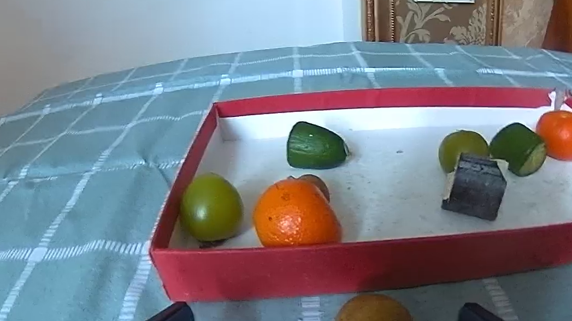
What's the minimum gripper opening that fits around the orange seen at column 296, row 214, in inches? 1.4 inches
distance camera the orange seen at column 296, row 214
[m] 0.177 metres
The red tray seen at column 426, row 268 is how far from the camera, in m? 0.180 metres
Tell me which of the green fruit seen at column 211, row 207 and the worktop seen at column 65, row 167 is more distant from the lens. The worktop
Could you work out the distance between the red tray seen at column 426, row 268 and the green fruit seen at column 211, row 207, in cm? 11.0 centimetres
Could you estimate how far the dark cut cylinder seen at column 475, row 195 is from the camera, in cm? 21.3 centimetres
